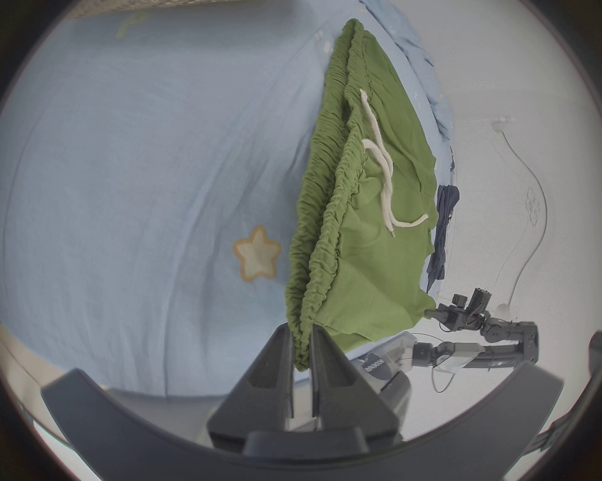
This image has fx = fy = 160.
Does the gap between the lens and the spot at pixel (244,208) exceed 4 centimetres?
yep
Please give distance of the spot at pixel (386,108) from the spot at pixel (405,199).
approximately 13.3 centimetres
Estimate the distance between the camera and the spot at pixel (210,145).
approximately 8.3 centimetres
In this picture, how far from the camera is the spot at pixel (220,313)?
approximately 10.2 centimetres
